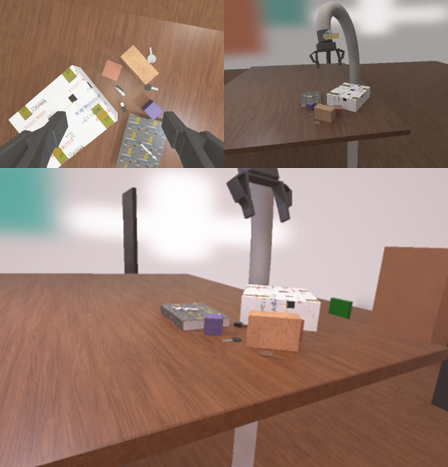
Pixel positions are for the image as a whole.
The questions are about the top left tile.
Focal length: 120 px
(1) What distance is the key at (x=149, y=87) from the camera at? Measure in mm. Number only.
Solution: 379
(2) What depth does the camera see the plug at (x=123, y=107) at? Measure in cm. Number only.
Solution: 37.5
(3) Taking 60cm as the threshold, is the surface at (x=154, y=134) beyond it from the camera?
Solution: no
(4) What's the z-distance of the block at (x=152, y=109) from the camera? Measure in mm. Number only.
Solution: 346
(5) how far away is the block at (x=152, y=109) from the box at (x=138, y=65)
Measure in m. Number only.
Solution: 0.131
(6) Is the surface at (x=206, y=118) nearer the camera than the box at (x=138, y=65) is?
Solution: no
